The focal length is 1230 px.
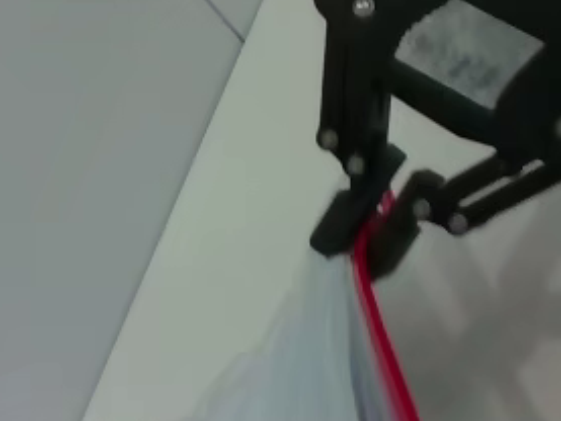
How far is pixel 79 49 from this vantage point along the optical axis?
1.826ft

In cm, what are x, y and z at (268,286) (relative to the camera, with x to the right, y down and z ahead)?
(-0.5, 3.0, 49.3)

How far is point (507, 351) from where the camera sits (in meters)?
0.382

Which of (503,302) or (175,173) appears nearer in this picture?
(503,302)

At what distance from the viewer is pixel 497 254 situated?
1.366 ft

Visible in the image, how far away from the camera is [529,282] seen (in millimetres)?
396

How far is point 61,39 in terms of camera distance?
21.54 inches

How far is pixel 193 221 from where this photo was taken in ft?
1.888

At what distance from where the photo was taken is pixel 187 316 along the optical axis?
51.9 centimetres

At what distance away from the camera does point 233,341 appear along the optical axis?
1.584 feet

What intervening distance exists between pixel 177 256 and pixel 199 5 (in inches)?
5.78

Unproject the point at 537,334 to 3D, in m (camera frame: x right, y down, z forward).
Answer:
(0.075, 0.037, 0.378)

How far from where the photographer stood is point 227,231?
1.799 feet

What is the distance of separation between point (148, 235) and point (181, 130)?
6.2 cm

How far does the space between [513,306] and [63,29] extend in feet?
0.838

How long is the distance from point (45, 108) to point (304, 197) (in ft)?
0.393

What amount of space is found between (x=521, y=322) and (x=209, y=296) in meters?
0.167

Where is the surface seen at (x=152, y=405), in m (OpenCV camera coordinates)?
(-0.051, 0.078, 0.489)

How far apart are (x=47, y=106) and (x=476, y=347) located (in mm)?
233
